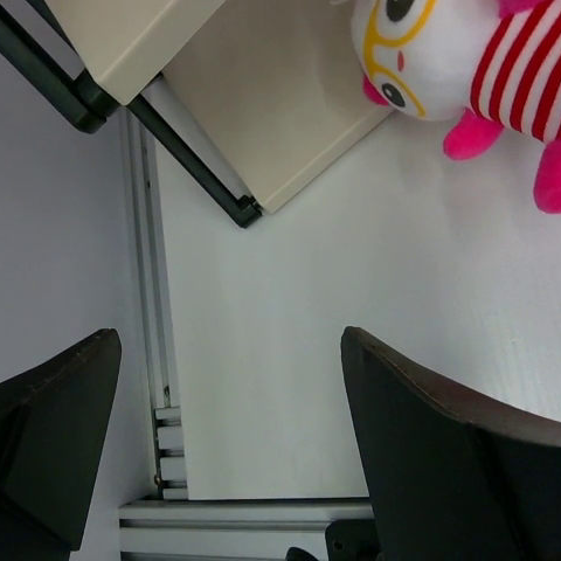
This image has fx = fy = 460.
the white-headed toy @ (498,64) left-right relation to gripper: Right
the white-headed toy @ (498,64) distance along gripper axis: 160 millimeters
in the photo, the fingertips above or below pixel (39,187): Below
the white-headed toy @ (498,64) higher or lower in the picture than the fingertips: Higher
